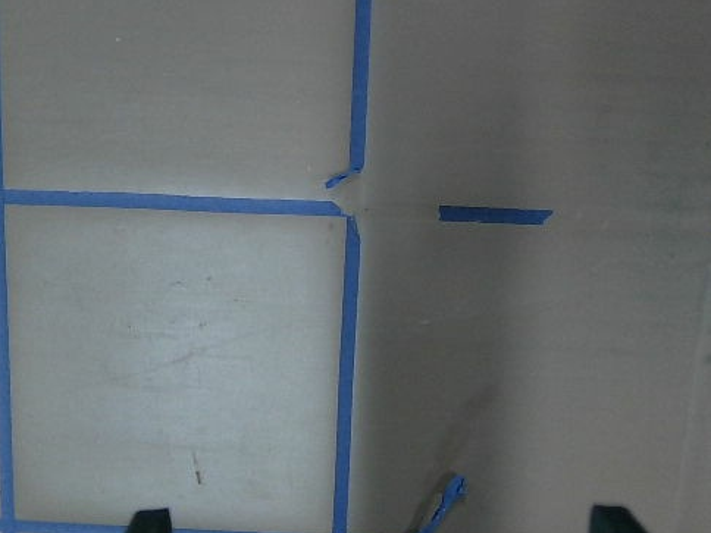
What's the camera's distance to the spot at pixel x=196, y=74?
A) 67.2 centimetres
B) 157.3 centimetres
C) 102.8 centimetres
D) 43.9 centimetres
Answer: D
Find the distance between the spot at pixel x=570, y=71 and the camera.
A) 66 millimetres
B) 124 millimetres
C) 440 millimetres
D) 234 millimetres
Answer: C
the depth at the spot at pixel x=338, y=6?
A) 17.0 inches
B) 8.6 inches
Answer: A
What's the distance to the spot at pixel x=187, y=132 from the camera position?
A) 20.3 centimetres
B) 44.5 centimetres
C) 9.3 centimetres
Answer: B
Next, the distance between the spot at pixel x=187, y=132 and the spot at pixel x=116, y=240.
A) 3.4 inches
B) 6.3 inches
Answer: A
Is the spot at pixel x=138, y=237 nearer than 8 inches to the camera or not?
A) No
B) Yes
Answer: A
